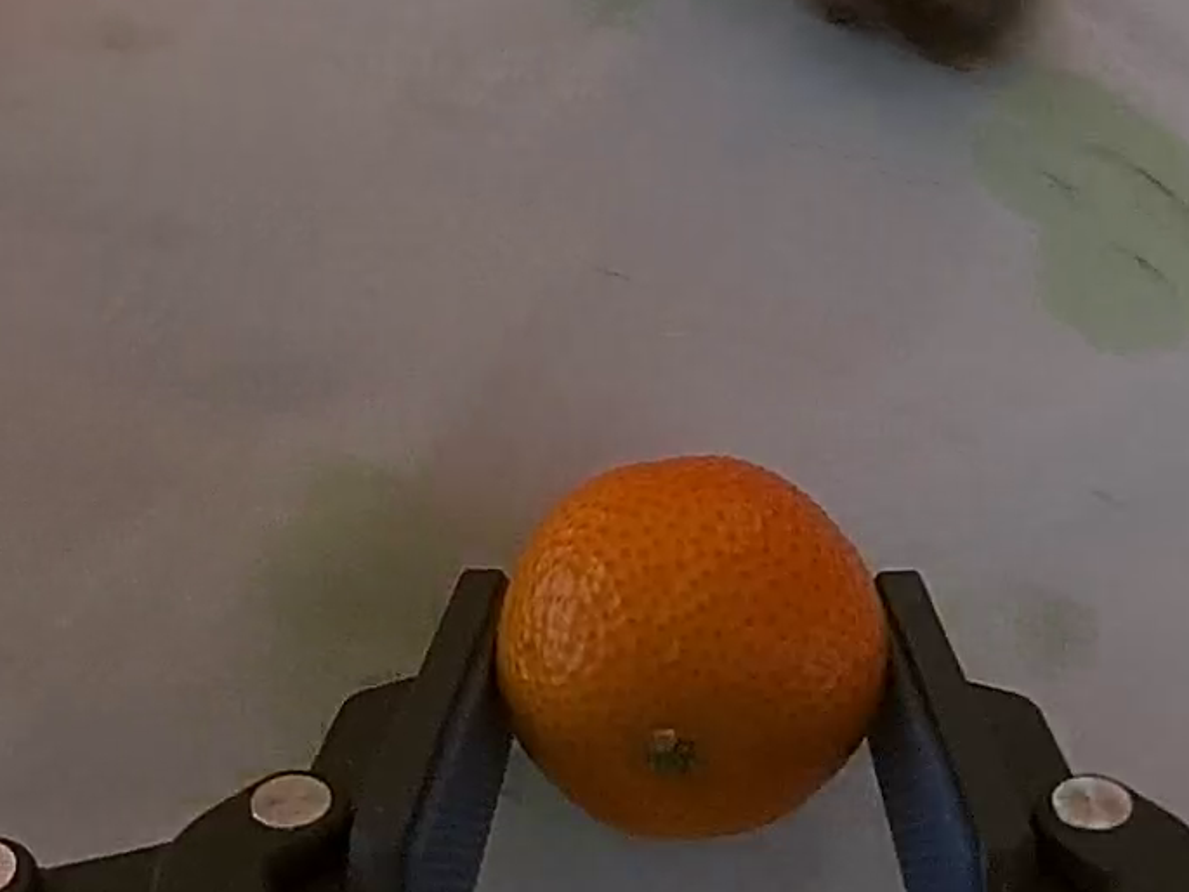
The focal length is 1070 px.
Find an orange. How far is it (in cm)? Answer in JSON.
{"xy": [686, 625], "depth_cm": 9.2}
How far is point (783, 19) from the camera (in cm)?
17.3
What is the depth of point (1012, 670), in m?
0.134
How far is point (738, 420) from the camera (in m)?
0.146
